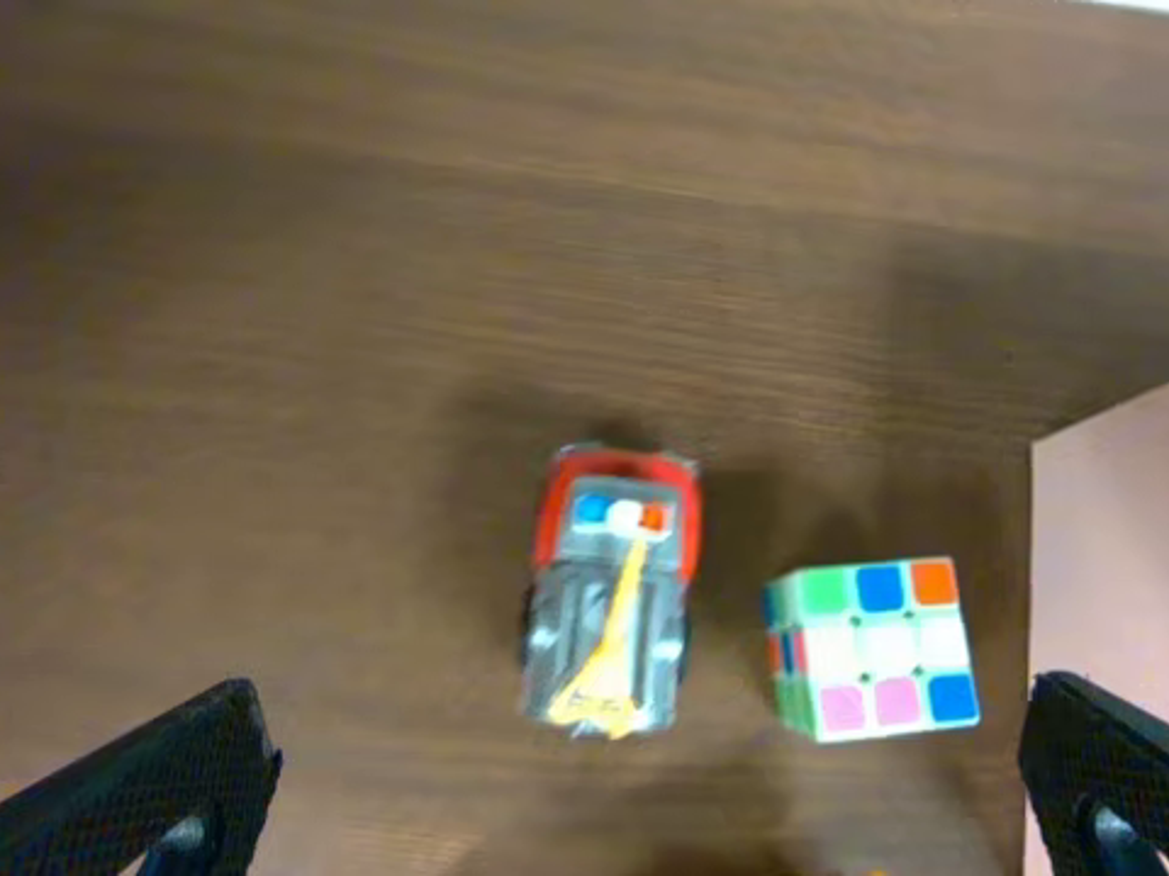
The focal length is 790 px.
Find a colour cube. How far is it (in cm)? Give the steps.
Pixel: (870, 646)
Edge pixels: (860, 566), (880, 737)
Size in the image = sqrt((880 - 860)^2 + (737 - 566)^2) = 172 px
Actual size ≈ 5.6 cm
Depth = focal length * actual size / size in the image = 790 * 5.6 / 172 = 25.7 cm
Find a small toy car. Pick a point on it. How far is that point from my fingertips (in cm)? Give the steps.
Where the fingertips would meet: pixel (648, 720), depth ≈ 9.5 cm
Small toy car: pixel (612, 592), depth ≈ 25.1 cm
Forward = object depth - fingertip depth = 25.1 - 9.5 = 15.6 cm
Right of the fingertips ≈ -1.3 cm
Down from the fingertips ≈ 1.4 cm
Total distance = sqrt(forward^2 + right^2 + down^2) = sqrt(15.6^2 + (-1.3)^2 + 1.4^2) = 15.7 cm
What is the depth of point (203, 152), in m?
0.360
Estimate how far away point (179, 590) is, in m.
0.311
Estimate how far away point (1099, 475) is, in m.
0.288
